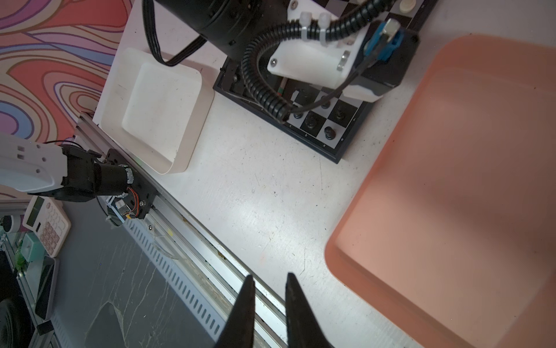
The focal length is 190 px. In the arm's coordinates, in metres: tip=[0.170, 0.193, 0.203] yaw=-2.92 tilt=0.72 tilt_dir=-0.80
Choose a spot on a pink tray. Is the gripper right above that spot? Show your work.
Pink tray: at (451, 180)
Where the gripper would land: (324, 230)
Error right in the picture ≈ 0.140 m
Error up in the picture ≈ 0.058 m
Picture right, in the arm's axes = (cos(yaw), sin(yaw)) = (cos(-2.92), sin(-2.92)) = (-0.976, -0.220)
Picture up, in the arm's axes = (-sin(yaw), cos(yaw)) = (0.220, -0.976)
Move = error right × picture right + error up × picture up = 0.140 × (-0.976, -0.220) + 0.058 × (0.220, -0.976) = (-0.124, -0.087) m
Target = tip + move = (0.170, 0.193) + (-0.124, -0.087) = (0.046, 0.106) m
Distance to move = √((-0.124)² + (-0.087)²) = 0.151 m
Lined up (within 0.02 m)? 0.151 ≥ 0.02, so no
